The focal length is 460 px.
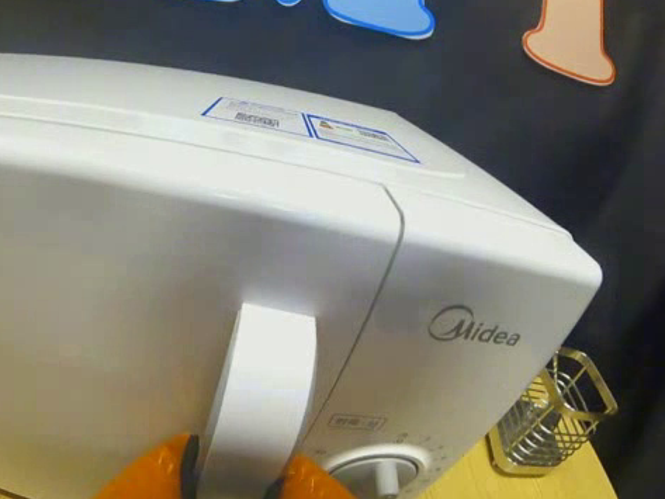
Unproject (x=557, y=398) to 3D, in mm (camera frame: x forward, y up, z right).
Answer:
(313, -127, 182)

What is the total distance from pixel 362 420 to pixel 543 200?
565mm

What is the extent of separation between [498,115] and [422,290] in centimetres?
52.6

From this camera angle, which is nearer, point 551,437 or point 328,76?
point 551,437

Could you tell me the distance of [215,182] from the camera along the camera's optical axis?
97 mm

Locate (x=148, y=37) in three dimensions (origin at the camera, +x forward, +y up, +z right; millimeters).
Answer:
(468, 298, -206)

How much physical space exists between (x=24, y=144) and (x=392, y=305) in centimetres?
10.1

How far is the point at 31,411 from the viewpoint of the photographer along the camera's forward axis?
12.7 centimetres

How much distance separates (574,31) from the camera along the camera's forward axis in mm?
506

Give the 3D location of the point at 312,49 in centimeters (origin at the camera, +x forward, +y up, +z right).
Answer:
(50.2, 27.1, -1.2)

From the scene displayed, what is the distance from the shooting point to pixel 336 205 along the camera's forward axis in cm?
10.4

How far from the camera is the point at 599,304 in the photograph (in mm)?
621

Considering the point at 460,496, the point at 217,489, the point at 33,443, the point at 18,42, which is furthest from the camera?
the point at 18,42

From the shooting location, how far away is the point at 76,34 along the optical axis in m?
0.447

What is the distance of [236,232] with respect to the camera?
101 mm

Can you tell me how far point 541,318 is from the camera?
0.126 meters

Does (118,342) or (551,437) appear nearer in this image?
(118,342)

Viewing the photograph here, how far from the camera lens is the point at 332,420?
0.135 meters

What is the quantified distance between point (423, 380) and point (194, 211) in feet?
0.282

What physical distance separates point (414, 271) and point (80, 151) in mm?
85

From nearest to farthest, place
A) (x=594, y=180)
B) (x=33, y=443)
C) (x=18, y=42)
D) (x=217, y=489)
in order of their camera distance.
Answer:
(x=217, y=489), (x=33, y=443), (x=18, y=42), (x=594, y=180)

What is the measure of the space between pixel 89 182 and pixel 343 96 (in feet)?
1.596

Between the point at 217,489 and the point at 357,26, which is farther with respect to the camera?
the point at 357,26
